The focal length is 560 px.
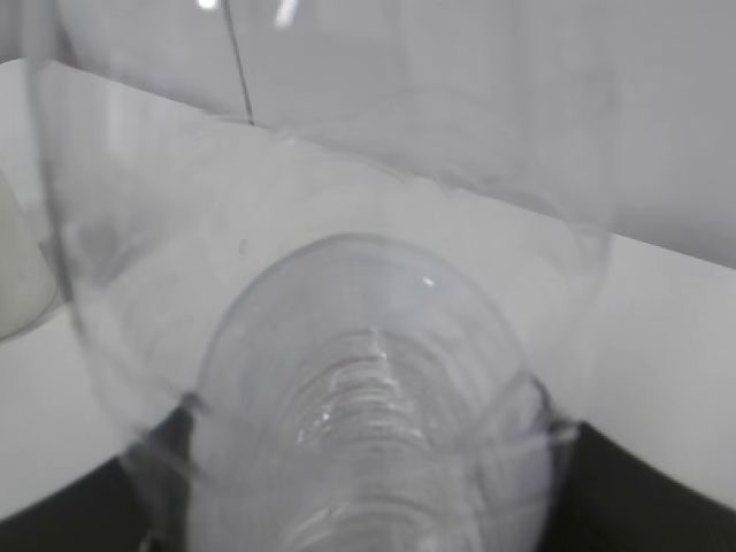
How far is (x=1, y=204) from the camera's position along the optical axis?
0.286m

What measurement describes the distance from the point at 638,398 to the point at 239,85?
0.380m

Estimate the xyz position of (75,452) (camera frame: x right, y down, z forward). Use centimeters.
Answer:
(-12.1, 8.1, 23.3)

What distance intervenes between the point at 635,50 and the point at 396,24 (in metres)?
0.139

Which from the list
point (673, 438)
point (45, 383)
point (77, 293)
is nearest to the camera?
point (673, 438)

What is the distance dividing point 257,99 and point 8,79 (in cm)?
37.6

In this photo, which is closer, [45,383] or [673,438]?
[673,438]

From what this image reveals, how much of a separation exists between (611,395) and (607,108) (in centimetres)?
14.5

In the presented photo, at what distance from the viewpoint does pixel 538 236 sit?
1.015 ft

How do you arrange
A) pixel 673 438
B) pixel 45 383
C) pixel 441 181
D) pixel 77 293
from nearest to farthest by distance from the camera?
pixel 673 438 → pixel 45 383 → pixel 77 293 → pixel 441 181

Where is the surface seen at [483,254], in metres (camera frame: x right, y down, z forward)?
(0.061, 0.000, 0.302)

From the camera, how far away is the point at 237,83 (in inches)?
18.45

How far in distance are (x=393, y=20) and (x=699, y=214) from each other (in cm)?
20.0

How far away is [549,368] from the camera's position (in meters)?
0.237

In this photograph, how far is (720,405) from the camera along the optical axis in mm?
215

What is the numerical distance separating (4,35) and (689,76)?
2.344ft

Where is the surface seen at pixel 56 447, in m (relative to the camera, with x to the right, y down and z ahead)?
(-0.130, 0.080, 0.236)

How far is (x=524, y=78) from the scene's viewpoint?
305 mm

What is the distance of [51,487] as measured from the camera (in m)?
0.222

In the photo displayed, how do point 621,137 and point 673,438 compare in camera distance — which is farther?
point 621,137

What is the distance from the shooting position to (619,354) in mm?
239

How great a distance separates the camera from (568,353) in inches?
9.56

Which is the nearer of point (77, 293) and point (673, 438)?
point (673, 438)
